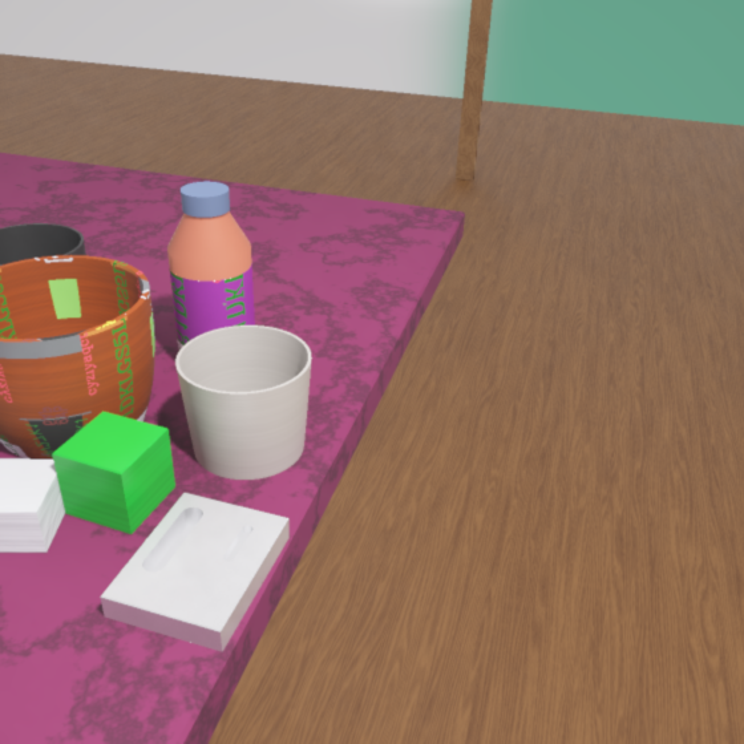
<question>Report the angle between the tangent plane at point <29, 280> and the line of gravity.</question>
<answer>Around 1 degree</answer>
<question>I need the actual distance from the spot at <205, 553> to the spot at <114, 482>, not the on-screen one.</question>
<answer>Around 5.9 cm</answer>
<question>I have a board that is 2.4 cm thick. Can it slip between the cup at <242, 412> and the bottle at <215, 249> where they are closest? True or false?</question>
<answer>True</answer>
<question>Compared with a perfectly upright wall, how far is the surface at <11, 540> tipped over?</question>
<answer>Around 0 degrees</answer>
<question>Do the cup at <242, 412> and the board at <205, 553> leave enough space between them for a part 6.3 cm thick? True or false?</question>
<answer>False</answer>
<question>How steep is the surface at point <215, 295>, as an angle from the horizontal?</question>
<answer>Around 90 degrees</answer>
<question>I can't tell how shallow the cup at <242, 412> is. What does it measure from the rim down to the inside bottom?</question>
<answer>Around 5.8 cm</answer>
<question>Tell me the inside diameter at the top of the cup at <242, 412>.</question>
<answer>Around 7.3 cm</answer>
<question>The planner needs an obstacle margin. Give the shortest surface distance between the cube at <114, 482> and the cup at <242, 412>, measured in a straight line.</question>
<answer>Around 1.9 cm</answer>
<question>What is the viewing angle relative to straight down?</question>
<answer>Around 58 degrees</answer>
